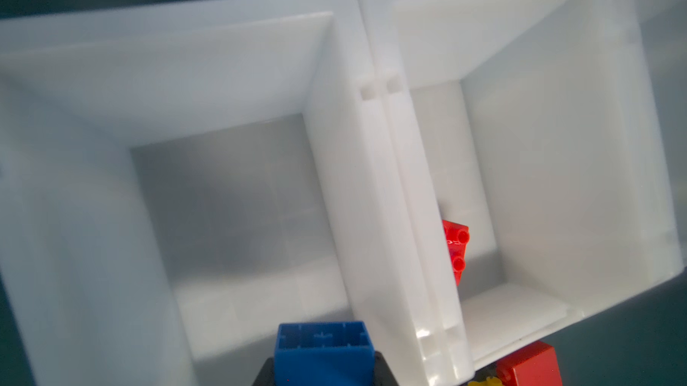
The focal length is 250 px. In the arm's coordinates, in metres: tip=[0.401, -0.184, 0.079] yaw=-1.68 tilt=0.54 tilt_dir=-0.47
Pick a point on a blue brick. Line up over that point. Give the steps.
Blue brick: pixel (322, 382)
Going straight down, the gripper lands at: (319, 360)
Error right in the picture ≈ -0.002 m
Error up in the picture ≈ 0.001 m
Picture right, in the arm's axes = (cos(yaw), sin(yaw)) = (cos(-1.68), sin(-1.68)) = (-0.109, -0.994)
Picture up, in the arm's axes = (-sin(yaw), cos(yaw)) = (0.994, -0.109)
Move = error right · picture right + error up · picture up = -0.002 · (-0.109, -0.994) + 0.001 · (0.994, -0.109) = (0.001, 0.002) m
Target = tip + move = (0.401, -0.184) + (0.001, 0.002) = (0.402, -0.182) m
Distance to move = √(0.001² + 0.002²) = 0.002 m
Lined up already (within 0.02 m)? 0.002 < 0.02, so yes
